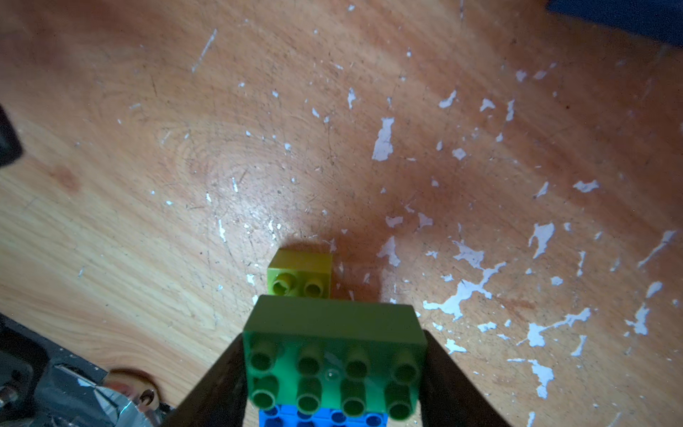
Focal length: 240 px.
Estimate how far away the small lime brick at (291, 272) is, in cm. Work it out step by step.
Physical size: about 3.2 cm
Endpoints: (266, 271), (331, 275)
Size in pixels = sqrt((331 - 266)^2 + (275 - 271)^2) = 65 px
Distance from the camera = focal length * physical size / size in pixels = 240 * 3.2 / 65 = 11.8 cm
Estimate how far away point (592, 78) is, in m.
0.11
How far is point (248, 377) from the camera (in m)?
0.08
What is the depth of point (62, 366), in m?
0.17
